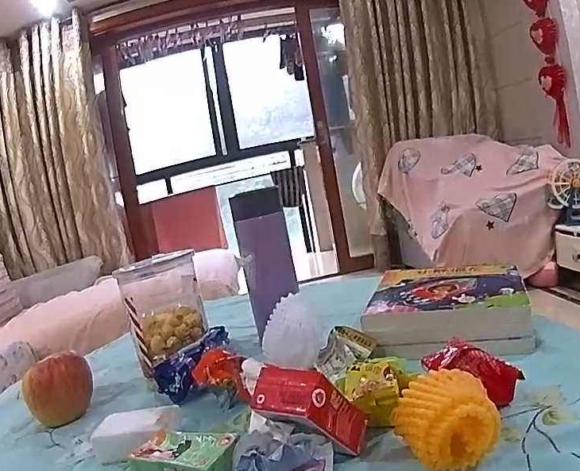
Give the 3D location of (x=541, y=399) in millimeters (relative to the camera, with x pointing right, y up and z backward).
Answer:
(198, -122, -332)

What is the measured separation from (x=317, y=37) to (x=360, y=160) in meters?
0.896

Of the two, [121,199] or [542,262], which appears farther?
[121,199]

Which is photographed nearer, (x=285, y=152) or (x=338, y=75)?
(x=338, y=75)

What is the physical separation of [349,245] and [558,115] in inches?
59.75

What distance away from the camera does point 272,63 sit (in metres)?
3.910

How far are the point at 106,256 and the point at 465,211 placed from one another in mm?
1976

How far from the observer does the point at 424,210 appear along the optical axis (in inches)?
97.74

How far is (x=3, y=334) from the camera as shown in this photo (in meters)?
1.863

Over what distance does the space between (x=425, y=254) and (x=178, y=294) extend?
2144 millimetres

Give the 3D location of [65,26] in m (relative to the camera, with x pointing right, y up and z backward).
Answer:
(-1.381, 1.351, -2.588)

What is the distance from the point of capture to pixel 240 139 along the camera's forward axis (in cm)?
399.6

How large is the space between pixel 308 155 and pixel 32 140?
213.7cm

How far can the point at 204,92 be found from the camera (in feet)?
12.798

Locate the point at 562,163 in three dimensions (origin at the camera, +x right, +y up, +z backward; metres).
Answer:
(1.226, 0.402, -2.017)

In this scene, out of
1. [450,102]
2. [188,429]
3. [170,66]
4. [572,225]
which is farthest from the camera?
[170,66]

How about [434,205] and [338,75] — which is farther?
[338,75]

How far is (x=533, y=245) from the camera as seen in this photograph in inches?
81.53

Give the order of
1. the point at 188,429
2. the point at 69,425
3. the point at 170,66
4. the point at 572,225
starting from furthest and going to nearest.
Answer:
the point at 170,66
the point at 572,225
the point at 69,425
the point at 188,429

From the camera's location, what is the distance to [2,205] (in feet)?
8.455

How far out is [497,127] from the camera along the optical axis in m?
2.984

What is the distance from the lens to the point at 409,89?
2905mm

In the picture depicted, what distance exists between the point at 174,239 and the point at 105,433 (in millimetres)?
3740
